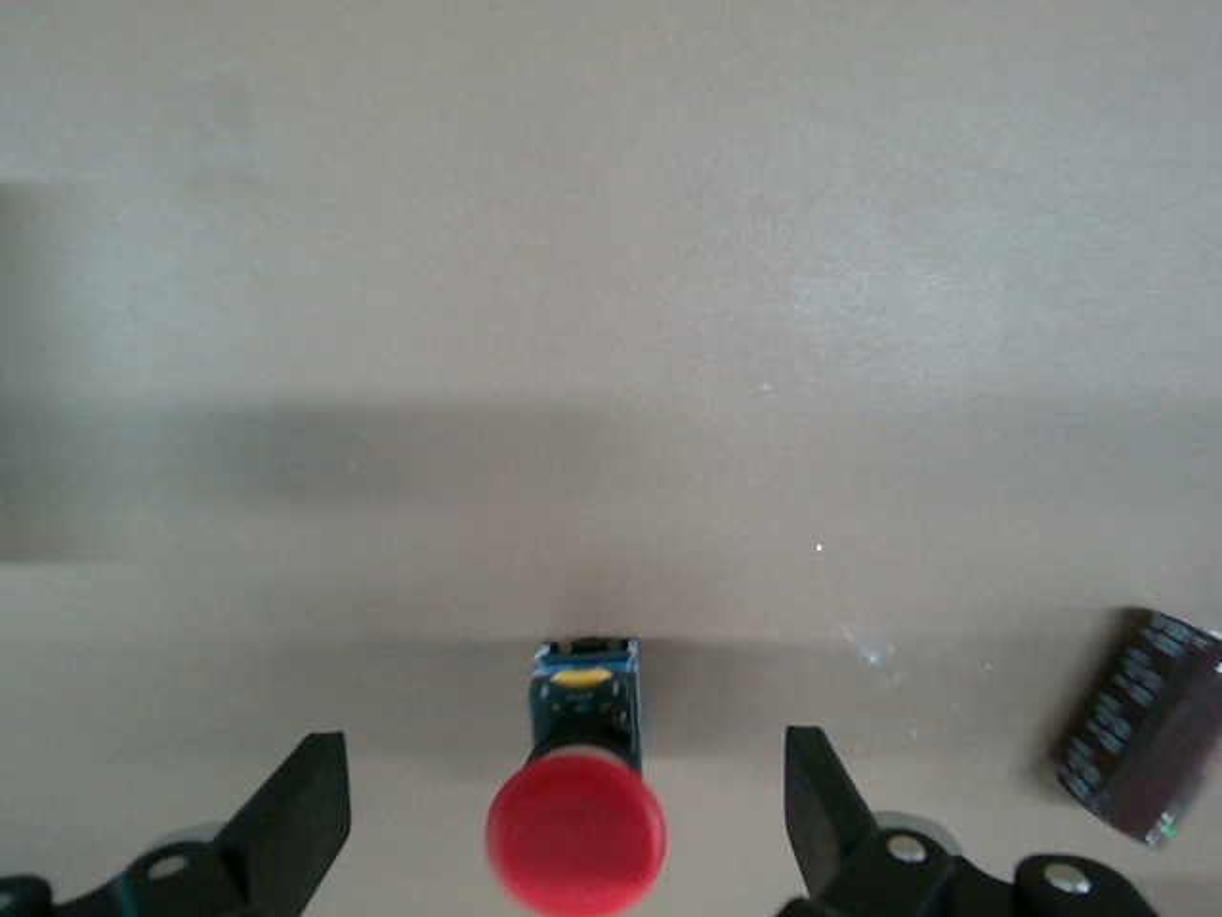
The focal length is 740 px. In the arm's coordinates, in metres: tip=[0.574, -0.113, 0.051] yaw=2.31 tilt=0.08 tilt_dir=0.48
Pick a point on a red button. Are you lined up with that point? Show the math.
Red button: at (575, 833)
Where the gripper would land: (581, 676)
Error right in the image ≈ 0.002 m
Error up in the image ≈ -0.019 m
Image right, in the arm's axes = (cos(yaw), sin(yaw)) = (cos(2.31), sin(2.31)) = (-0.674, 0.739)
Image up, in the arm's axes = (-sin(yaw), cos(yaw)) = (-0.739, -0.674)
Move = error right * image right + error up * image up = 0.002 * (-0.674, 0.739) + (-0.019) * (-0.739, -0.674) = (0.013, 0.014) m
Target = tip + move = (0.574, -0.113) + (0.013, 0.014) = (0.587, -0.099) m
Length of the move = sqrt(0.013^2 + 0.014^2) = 0.019 m
Lined up (within 0.02 m)? 0.019 < 0.02, so yes
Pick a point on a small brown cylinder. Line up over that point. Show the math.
Small brown cylinder: at (1144, 730)
Where the gripper would land: (581, 676)
Error right in the image ≈ 0.163 m
Error up in the image ≈ -0.026 m
Image right, in the arm's axes = (cos(yaw), sin(yaw)) = (cos(2.31), sin(2.31)) = (-0.674, 0.739)
Image up, in the arm's axes = (-sin(yaw), cos(yaw)) = (-0.739, -0.674)
Move = error right * image right + error up * image up = 0.163 * (-0.674, 0.739) + (-0.026) * (-0.739, -0.674) = (-0.091, 0.138) m
Target = tip + move = (0.574, -0.113) + (-0.091, 0.138) = (0.483, 0.025) m
Length of the move = sqrt((-0.091)^2 + 0.138^2) = 0.165 m
Already lined up (within 0.02 m)? 0.165 >= 0.02, so no
